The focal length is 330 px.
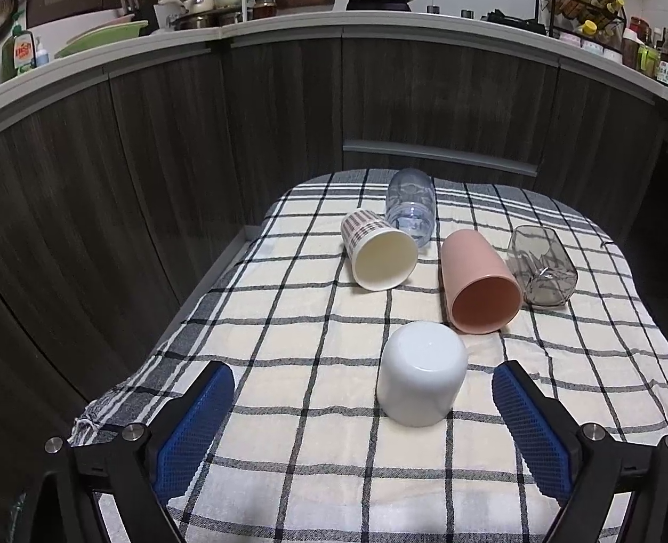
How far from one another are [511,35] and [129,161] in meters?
0.973

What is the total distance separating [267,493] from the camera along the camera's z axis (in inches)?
7.71

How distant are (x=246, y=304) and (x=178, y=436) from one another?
0.291 m

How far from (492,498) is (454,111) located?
88.6cm

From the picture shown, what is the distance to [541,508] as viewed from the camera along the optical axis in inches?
6.41

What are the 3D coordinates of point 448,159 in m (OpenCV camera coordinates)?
(0.327, -0.327, 0.871)

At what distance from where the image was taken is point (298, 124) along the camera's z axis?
0.928 m

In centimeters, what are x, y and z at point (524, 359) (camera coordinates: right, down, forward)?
(18.8, 8.8, 27.7)

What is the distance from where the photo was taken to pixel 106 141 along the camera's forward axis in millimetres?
529

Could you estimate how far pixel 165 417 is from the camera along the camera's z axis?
0.244 feet

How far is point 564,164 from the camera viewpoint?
0.759 metres

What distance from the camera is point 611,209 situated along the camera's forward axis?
0.774m

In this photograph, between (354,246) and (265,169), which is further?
(265,169)

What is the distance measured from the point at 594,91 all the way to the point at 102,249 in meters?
1.299

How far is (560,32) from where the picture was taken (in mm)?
713

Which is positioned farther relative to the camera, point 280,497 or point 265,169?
point 265,169

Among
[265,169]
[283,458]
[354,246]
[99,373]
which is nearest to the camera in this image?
[283,458]

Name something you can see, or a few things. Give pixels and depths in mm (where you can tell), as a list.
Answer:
- pink cup (479, 281)
- white cup (421, 372): 207 mm
